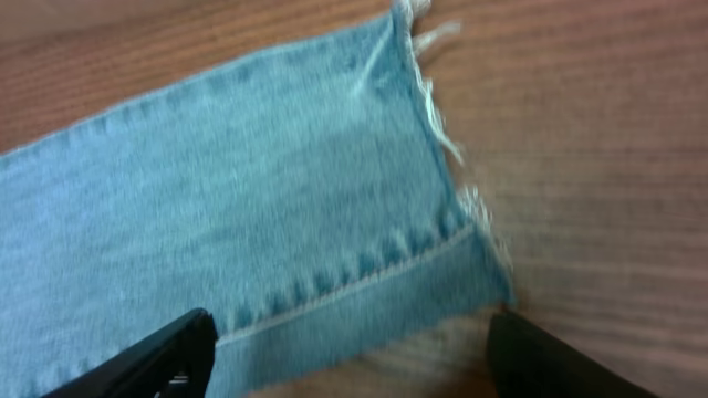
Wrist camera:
Query: camera to the spot at x=71, y=148 distance pls
Measure in cm.
Result: 19.7 cm
Query: What's the camera's distance to the spot at x=527, y=362? Measure in cm.
Result: 7.5 cm
Query: What depth does the camera see the spot at x=191, y=335 at? Measure in cm.
Result: 8.2 cm
Query: Judging from the image, how far is the spot at x=71, y=148 from the spot at x=527, y=362? Measure in cm.
Result: 23.5 cm
